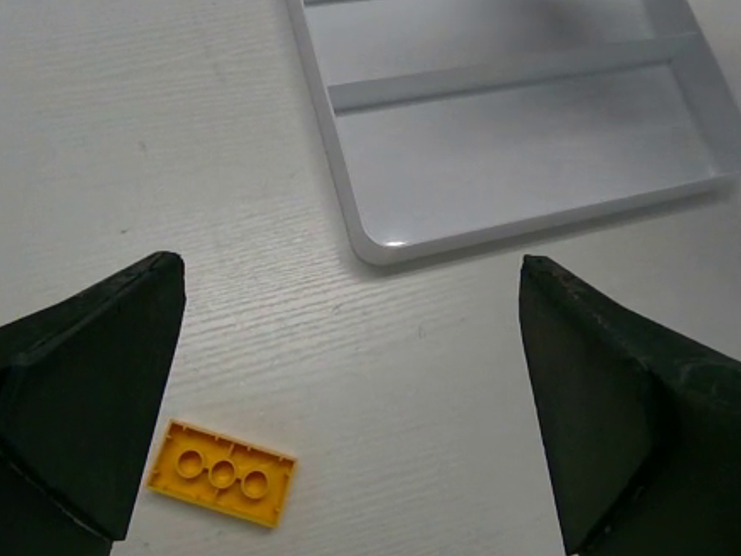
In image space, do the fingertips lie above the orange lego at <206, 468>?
yes
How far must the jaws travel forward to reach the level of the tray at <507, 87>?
25.2cm
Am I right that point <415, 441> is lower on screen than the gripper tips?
yes
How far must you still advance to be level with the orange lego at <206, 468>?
1.7cm
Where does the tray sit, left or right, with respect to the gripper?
right
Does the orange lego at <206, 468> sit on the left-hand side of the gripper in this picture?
yes
